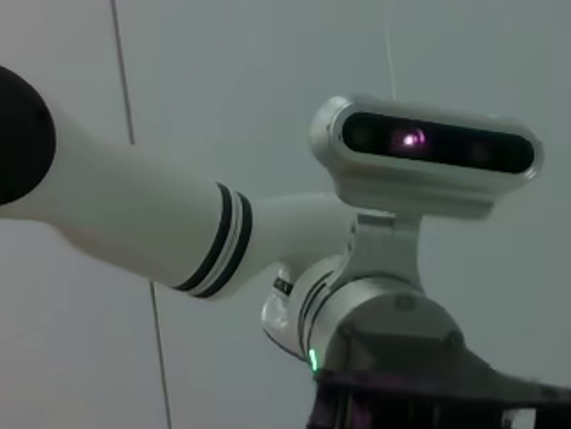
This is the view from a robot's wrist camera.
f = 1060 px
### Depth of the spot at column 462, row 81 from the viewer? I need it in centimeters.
142.3 cm

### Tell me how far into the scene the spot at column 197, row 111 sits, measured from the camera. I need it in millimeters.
1477 mm

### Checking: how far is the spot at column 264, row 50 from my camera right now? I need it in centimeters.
146.3 cm

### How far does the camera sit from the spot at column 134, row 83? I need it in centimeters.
149.0 cm

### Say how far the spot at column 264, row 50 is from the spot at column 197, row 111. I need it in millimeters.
124 mm

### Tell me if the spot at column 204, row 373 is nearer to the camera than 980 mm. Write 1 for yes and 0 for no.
0

